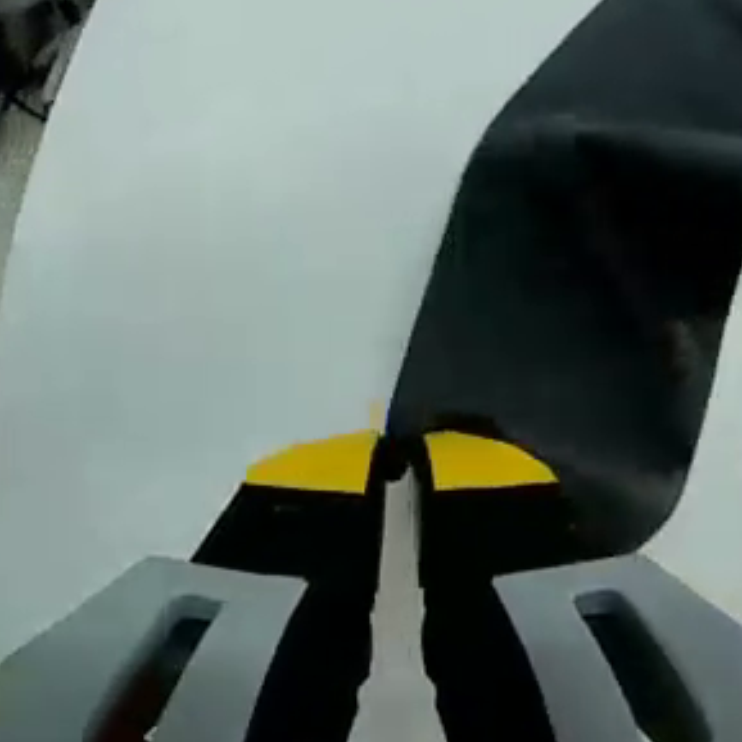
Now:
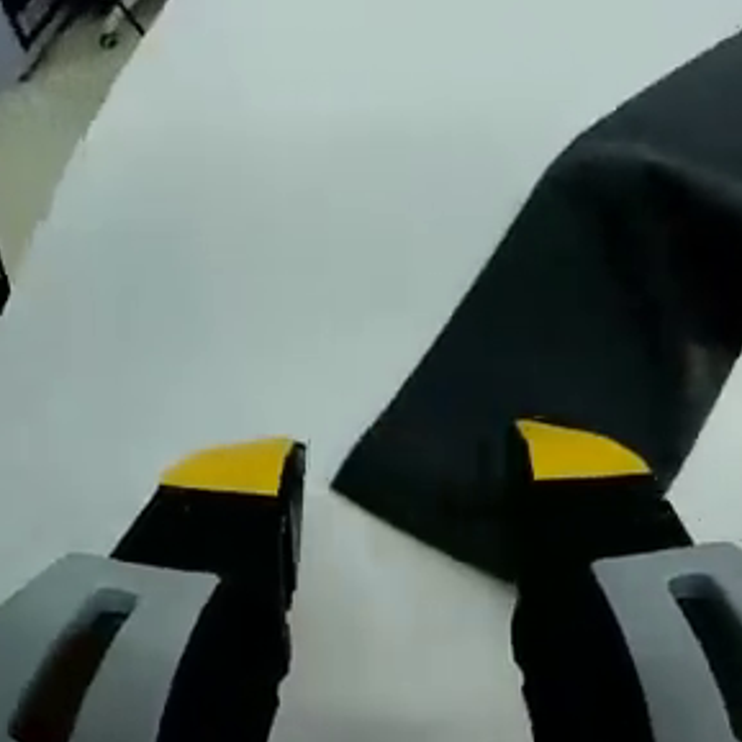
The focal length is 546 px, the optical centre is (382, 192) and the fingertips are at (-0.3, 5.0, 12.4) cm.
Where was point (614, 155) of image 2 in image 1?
[537, 133]
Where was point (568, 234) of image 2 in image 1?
[508, 229]
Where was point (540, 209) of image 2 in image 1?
[469, 210]
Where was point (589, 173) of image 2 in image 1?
[513, 160]
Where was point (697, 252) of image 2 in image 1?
[652, 215]
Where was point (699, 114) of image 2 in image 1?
[622, 61]
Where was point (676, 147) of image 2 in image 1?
[603, 107]
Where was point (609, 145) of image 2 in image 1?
[529, 123]
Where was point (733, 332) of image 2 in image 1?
[715, 294]
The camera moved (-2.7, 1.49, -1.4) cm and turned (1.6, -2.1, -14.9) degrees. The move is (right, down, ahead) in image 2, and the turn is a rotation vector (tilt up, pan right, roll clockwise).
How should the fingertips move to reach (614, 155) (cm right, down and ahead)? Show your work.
Match in image 1: (537, 133)
Lens distortion: too large to triangulate
Depth by eye ≈ 20.7 cm
Right of the camera ≈ 9.4 cm
Down from the camera ≈ -1.5 cm
From the fingertips = (right, down, depth) - fingertips = (9.4, -1.5, 20.7) - (-0.3, 5.0, 12.4) = (9.7, -6.5, 8.3) cm
Between the fingers? no
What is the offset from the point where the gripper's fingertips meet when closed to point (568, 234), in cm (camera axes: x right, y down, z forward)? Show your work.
Match in image 1: (508, 229)
Lens distortion: too large to triangulate
Depth by eye ≈ 19.5 cm
Right of the camera ≈ 6.9 cm
Down from the camera ≈ 1.6 cm
From the fingertips = (right, down, depth) - fingertips = (6.9, 1.6, 19.5) - (-0.3, 5.0, 12.4) = (7.2, -3.4, 7.1) cm
Between the fingers? no
